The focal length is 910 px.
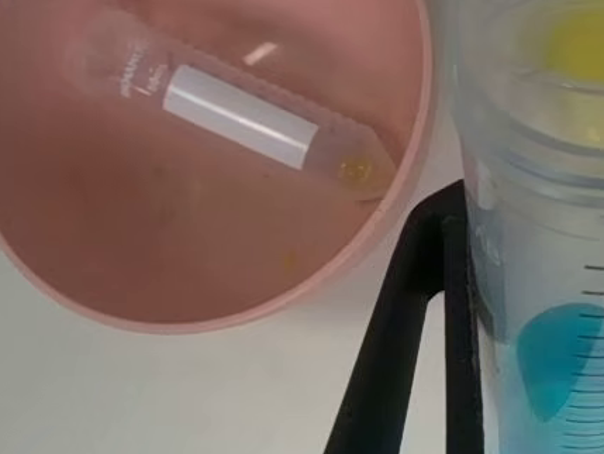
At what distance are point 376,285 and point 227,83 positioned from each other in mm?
94

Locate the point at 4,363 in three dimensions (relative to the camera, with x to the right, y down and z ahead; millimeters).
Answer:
(-118, 57, 408)

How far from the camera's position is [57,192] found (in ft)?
1.060

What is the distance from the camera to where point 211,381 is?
37.3 centimetres

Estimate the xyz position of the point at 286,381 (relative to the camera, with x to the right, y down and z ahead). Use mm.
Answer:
(-4, 60, 361)

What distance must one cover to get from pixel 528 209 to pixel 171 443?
301 mm

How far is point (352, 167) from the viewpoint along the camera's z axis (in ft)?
1.091

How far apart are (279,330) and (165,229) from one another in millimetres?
59

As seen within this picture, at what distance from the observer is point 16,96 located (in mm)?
324

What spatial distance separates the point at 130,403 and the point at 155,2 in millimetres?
157

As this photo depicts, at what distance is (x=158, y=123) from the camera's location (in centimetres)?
35.9

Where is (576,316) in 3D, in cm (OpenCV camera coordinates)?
(3.3, 1.1, 10.4)

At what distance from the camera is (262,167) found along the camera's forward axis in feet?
1.191

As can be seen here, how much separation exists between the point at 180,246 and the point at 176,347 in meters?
0.054

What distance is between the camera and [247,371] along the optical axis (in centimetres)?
36.8

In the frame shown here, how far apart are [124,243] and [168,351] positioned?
0.224 feet

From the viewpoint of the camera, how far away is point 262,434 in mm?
360

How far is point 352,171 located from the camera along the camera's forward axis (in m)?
0.333
